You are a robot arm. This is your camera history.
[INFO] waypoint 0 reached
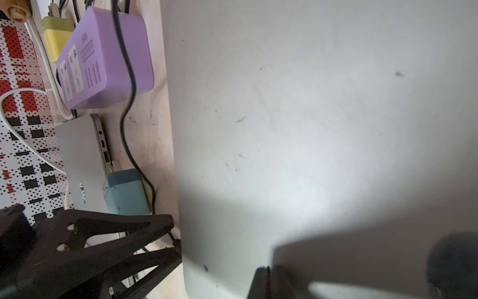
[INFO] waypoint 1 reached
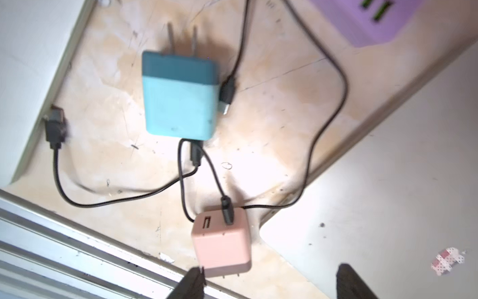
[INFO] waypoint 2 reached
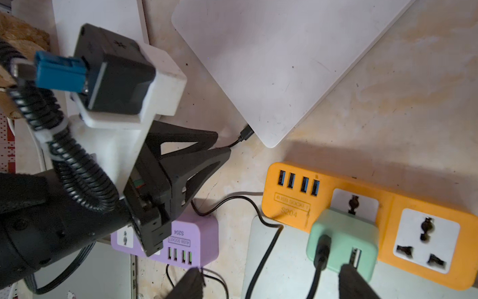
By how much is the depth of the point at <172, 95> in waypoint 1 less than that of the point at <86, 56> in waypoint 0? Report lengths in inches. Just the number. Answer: 2
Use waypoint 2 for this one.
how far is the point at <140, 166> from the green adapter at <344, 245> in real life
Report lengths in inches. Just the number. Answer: 6
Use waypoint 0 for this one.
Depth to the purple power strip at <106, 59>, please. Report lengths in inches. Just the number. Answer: 6
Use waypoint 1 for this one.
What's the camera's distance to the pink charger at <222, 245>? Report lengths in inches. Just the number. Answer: 7
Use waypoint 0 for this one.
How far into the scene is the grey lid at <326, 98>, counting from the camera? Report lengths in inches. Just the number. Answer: 3
